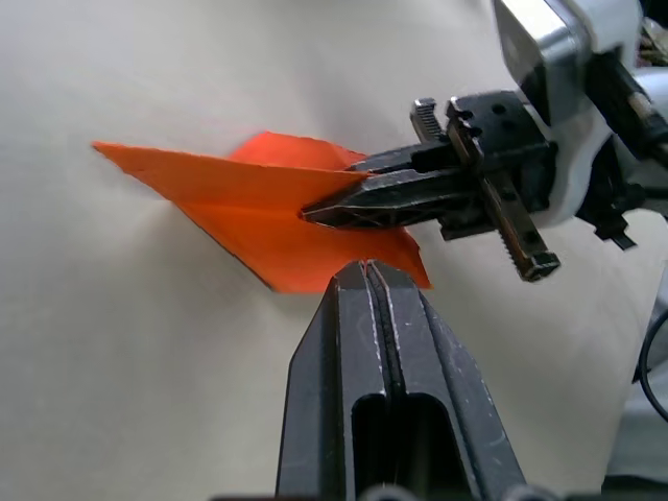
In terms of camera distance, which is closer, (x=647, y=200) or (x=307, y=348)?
(x=307, y=348)

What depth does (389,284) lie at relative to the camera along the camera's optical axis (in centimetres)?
7.9

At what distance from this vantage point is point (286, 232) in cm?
17.7

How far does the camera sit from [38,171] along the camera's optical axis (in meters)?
0.137

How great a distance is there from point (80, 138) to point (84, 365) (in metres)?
0.084

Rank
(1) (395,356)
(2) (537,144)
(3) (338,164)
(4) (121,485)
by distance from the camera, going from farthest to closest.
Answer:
(3) (338,164) > (2) (537,144) > (4) (121,485) > (1) (395,356)

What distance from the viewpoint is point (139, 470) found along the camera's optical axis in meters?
0.117

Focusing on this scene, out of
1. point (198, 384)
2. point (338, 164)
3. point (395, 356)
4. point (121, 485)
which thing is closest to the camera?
point (395, 356)

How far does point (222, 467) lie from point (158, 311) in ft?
0.178

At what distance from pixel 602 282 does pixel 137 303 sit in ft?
1.133

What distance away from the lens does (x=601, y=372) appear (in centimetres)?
27.0

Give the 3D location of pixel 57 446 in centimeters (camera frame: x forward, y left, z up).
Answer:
(10.8, 7.4, -5.3)

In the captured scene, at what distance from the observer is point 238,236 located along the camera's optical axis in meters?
0.167

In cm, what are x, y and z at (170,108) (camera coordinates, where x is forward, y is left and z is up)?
(17.7, 7.1, 6.1)

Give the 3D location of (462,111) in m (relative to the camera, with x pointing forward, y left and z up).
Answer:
(0.174, -0.055, 0.059)

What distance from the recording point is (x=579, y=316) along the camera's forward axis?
290 millimetres

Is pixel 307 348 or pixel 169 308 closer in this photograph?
pixel 307 348

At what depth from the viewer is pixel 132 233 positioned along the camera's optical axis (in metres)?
0.144

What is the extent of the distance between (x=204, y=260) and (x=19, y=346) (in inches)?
2.41

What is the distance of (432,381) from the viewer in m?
0.061

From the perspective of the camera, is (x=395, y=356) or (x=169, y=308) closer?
(x=395, y=356)

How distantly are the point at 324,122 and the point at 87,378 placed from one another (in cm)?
16.6
